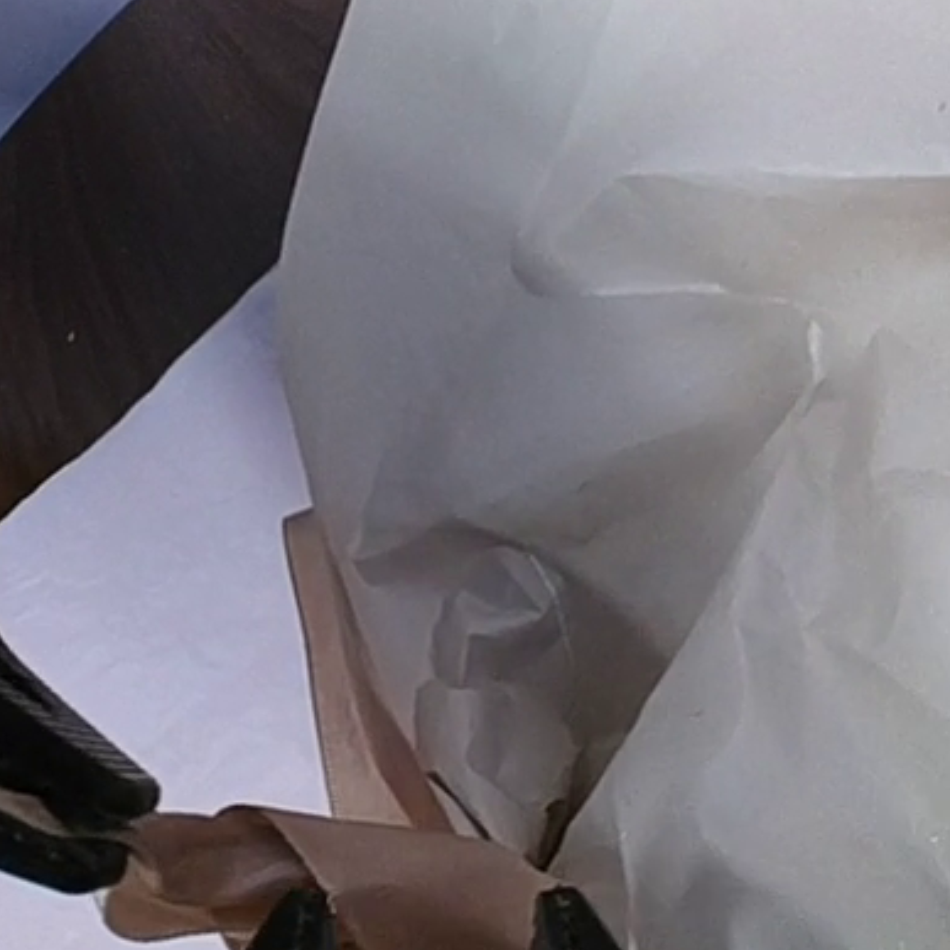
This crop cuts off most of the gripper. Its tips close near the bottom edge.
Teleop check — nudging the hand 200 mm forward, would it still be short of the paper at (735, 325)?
no
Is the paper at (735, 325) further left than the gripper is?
no
